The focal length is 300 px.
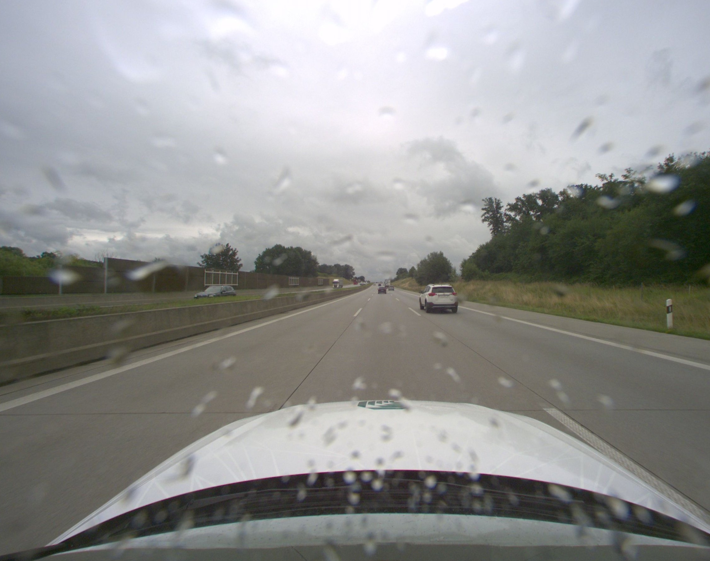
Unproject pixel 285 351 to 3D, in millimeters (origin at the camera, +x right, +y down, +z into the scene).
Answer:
(-1643, 1698, 7522)

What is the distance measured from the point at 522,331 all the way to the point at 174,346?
10.4 m

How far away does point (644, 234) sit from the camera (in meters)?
27.6

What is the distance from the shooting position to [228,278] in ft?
178

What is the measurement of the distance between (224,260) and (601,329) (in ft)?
194

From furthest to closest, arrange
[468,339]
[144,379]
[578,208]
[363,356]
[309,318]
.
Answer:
[578,208], [309,318], [468,339], [363,356], [144,379]

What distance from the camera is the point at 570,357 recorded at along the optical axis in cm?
612

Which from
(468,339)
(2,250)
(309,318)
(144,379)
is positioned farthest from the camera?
(2,250)

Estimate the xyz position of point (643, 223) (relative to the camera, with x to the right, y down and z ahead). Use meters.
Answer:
(28.75, -5.58, 28.16)

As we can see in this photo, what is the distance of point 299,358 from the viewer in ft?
21.7

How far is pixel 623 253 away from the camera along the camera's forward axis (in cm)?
3003

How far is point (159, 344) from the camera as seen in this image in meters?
9.02

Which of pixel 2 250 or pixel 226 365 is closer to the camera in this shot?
pixel 226 365

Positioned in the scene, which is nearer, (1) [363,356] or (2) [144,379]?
(2) [144,379]

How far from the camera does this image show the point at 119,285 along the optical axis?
107 ft

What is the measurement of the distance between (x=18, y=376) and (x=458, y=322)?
485 inches

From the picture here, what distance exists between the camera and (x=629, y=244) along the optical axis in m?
31.3

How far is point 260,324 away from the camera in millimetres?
13184

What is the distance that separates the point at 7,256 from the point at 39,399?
2133 inches

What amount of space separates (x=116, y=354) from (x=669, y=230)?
3987 cm

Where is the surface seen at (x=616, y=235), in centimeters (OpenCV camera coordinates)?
(2955, -499, 3216)

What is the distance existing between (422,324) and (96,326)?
385 inches
